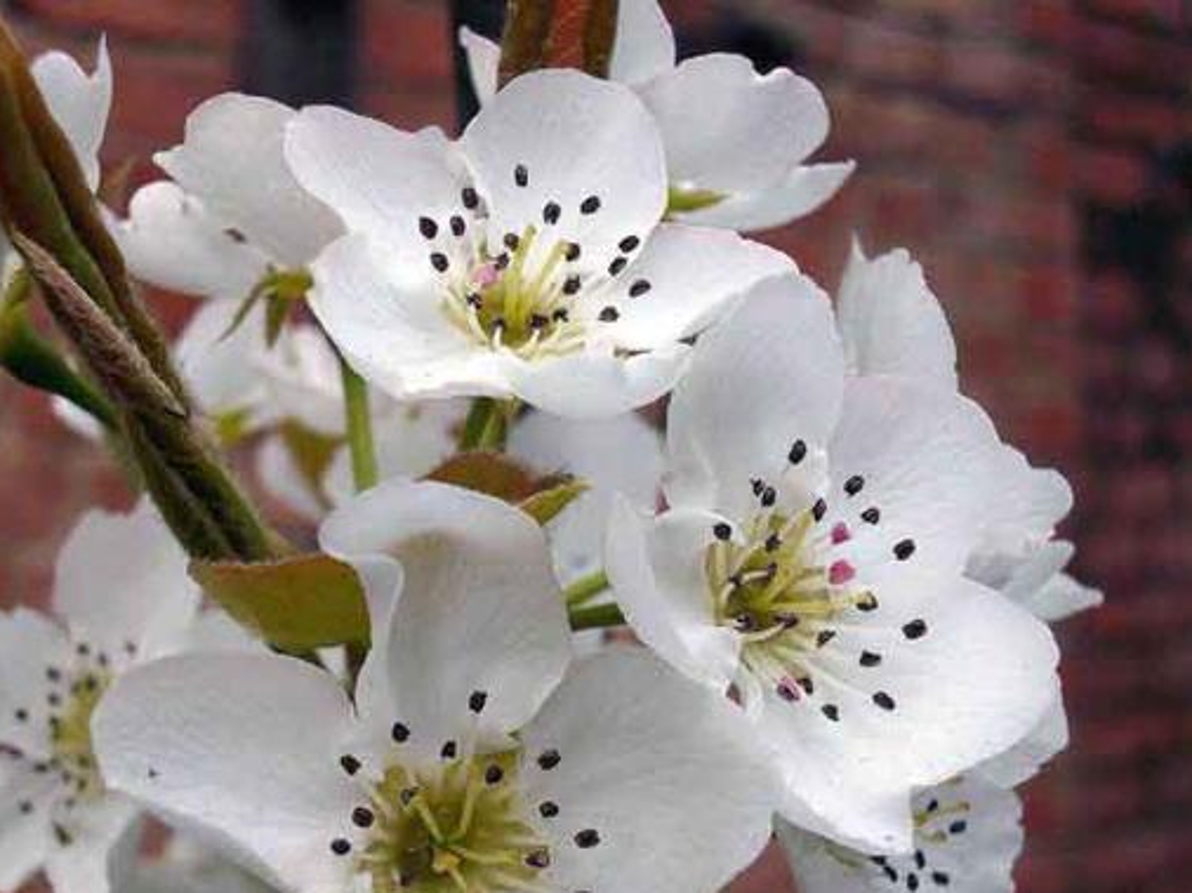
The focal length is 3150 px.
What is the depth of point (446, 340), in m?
0.18
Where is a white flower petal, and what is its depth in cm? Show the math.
Location: (908, 708)
Edge pixels: (783, 802), (1030, 616)
Size in the image = sqrt((1030 - 783)^2 + (802 - 616)^2) = 309 px
True size ≈ 1.8 cm
Distance from the camera = focal length * true size / size in the image = 3150 * 1.8 / 309 = 18.3 cm
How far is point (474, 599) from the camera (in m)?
0.17
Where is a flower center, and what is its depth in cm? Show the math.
Location: (526, 274)
Edge pixels: (418, 232), (641, 295)
Size in the image = sqrt((641 - 418)^2 + (295 - 232)^2) = 232 px
True size ≈ 1.4 cm
Distance from the camera = focal length * true size / size in the image = 3150 * 1.4 / 232 = 19.0 cm
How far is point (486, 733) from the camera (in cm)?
17.7
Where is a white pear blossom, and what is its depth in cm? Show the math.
Location: (835, 571)
Edge pixels: (736, 316), (910, 844)
Size in the image = sqrt((910 - 736)^2 + (844 - 316)^2) = 556 px
True size ≈ 3.2 cm
Distance from the camera = focal length * true size / size in the image = 3150 * 3.2 / 556 = 18.1 cm
